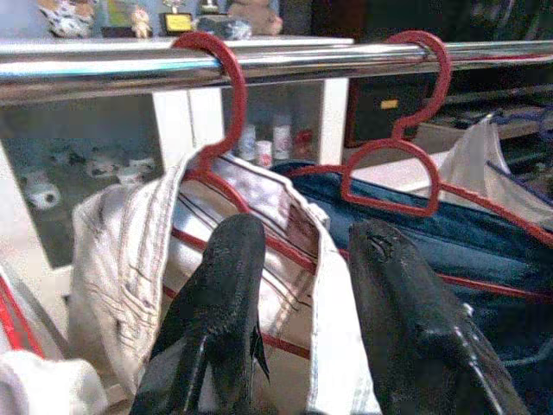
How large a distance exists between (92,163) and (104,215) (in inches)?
24.61

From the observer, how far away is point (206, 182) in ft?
0.759

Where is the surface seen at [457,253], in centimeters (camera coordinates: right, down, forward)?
(15.3, 4.1, 30.6)

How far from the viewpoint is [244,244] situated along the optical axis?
83mm

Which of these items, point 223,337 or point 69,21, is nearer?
point 223,337

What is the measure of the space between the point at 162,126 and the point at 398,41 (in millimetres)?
528

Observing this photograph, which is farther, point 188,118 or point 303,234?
point 188,118

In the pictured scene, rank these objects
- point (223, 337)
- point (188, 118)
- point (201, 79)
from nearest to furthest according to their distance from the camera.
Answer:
point (223, 337) < point (201, 79) < point (188, 118)

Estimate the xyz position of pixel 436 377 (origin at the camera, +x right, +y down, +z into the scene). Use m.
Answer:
(0.027, 0.029, 0.061)

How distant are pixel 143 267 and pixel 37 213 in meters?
0.579

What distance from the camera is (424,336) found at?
0.060 meters

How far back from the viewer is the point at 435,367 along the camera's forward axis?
0.198ft

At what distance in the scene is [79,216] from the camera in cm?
29.0

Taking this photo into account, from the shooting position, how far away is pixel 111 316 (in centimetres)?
24.5

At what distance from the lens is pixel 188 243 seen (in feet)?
0.812

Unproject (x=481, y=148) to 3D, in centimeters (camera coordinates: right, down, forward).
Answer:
(27.4, -8.0, 48.0)

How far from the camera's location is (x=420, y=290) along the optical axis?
0.067 metres

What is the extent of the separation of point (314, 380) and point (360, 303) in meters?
0.115

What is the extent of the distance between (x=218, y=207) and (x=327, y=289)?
0.092 metres

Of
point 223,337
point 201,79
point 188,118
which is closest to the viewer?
point 223,337

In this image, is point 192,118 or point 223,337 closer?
point 223,337

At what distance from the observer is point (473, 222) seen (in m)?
0.300

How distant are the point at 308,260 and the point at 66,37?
0.879m
